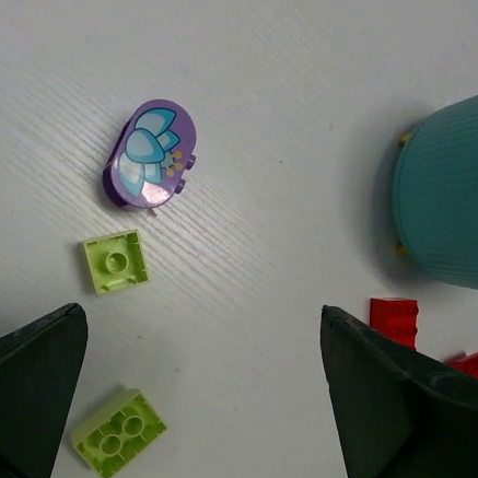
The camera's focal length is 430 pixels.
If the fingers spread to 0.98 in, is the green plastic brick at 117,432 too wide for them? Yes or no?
yes
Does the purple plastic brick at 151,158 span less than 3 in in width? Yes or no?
yes
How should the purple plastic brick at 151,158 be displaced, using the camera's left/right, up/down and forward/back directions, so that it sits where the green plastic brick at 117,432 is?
left 0.8 in, down 6.2 in, forward 0.4 in
